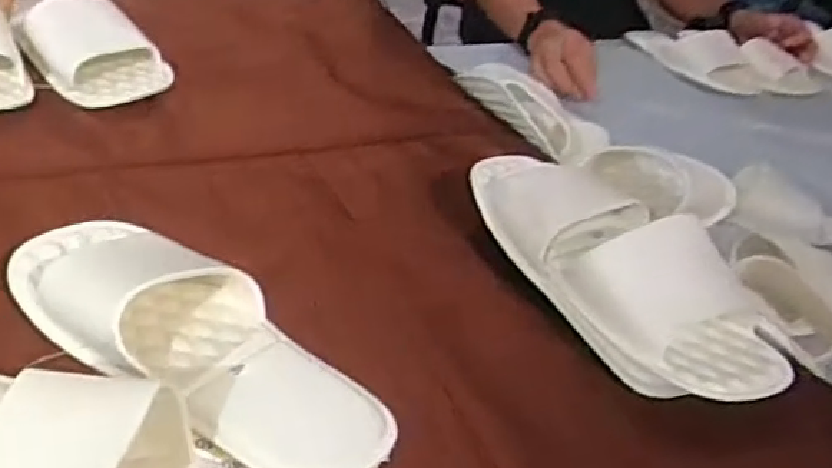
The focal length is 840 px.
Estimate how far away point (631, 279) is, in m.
0.54
